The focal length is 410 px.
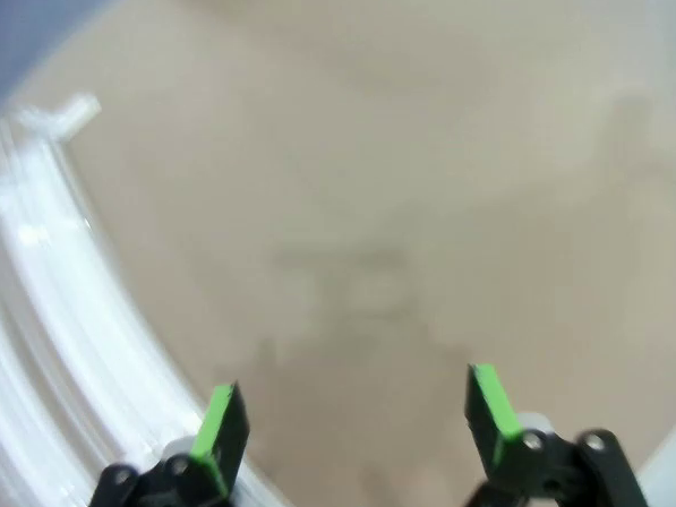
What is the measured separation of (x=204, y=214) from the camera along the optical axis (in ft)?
0.818

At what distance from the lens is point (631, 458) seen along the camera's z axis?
22.8cm

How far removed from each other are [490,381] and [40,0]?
0.494 m

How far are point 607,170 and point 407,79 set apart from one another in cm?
15.8

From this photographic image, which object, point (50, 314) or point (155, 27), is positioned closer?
point (50, 314)

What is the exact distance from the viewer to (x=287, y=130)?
10.01 inches

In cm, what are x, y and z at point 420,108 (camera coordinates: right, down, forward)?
(5.4, -9.6, 25.4)

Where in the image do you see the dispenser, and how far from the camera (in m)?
(43, 307), 0.242 m

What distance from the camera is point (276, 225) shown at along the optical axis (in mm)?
248

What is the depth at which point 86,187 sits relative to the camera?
9.97 inches

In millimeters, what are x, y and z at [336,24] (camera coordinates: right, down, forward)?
(-1, -165, 263)

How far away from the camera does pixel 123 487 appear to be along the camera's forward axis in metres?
0.079

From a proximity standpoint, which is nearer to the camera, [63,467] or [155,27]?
[63,467]

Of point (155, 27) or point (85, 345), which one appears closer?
point (85, 345)

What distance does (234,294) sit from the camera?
24.3 cm

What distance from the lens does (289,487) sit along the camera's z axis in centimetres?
23.0

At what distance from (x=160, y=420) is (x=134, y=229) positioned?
12.6 centimetres

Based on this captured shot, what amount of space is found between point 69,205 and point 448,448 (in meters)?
0.309
